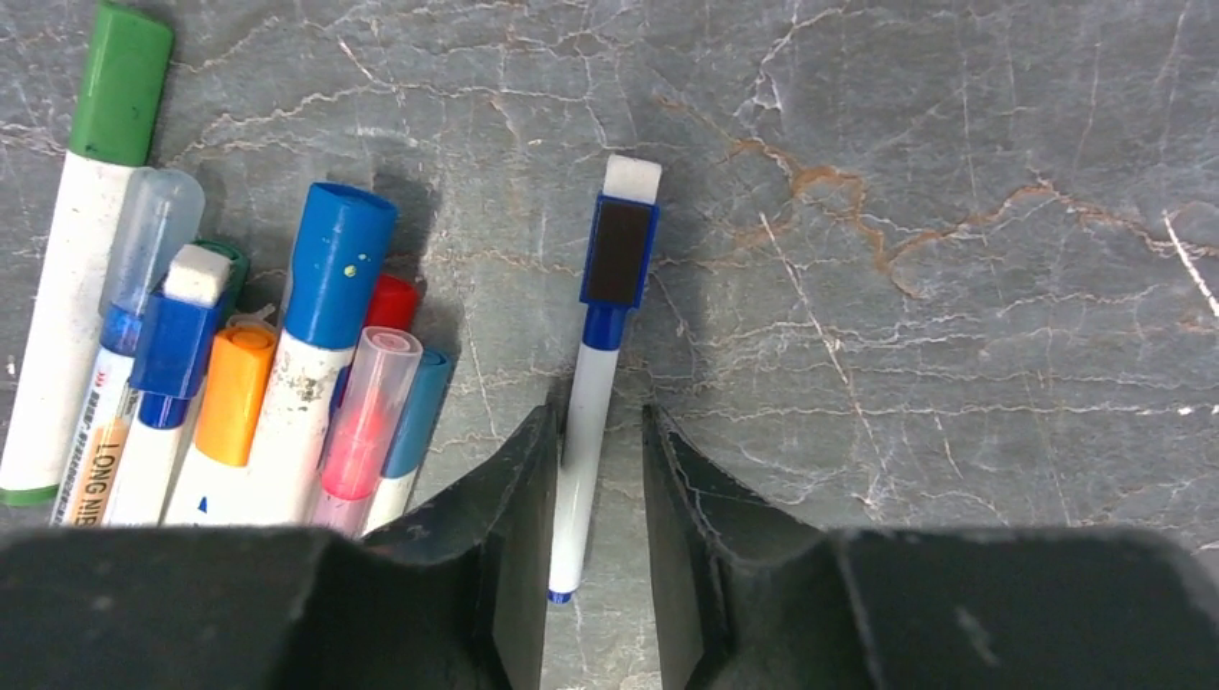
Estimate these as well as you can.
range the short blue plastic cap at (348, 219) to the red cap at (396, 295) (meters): 0.02
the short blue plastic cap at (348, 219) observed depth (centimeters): 12
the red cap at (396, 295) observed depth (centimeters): 14
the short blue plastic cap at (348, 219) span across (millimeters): 16
